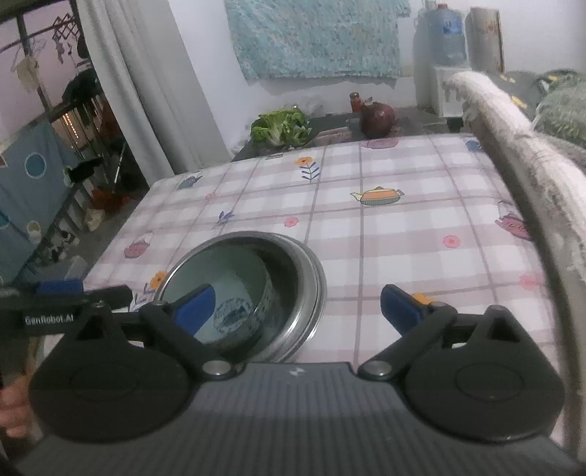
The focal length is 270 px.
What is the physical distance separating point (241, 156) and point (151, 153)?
1.102 metres

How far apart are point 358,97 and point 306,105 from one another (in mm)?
407

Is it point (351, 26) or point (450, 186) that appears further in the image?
point (351, 26)

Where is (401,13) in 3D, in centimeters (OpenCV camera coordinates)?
(72.9, -144.5, 137.4)

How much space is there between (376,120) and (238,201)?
383mm

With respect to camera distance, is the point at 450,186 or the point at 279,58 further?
the point at 279,58

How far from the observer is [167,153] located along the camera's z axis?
1.668m

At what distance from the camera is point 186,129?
1727mm

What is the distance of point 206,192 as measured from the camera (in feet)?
1.831

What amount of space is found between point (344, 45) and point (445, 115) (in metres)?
0.882

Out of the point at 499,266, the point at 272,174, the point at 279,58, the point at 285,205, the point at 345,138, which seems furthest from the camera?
the point at 279,58

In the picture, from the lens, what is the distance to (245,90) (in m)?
2.062

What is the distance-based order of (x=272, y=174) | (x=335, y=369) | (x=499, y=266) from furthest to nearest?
1. (x=272, y=174)
2. (x=499, y=266)
3. (x=335, y=369)

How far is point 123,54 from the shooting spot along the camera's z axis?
1.204 metres

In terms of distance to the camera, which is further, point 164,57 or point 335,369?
point 164,57

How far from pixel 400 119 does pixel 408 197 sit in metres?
0.432

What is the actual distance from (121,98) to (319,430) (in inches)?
72.50

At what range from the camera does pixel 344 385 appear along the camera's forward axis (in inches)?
1.98

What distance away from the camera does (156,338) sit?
7.0cm

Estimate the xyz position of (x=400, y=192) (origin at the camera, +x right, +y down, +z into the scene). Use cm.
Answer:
(15.6, -4.4, 38.6)

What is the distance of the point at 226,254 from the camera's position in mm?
285

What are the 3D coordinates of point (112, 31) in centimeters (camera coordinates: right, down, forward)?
(-112.7, -117.5, 107.7)

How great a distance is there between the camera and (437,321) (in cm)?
7.4
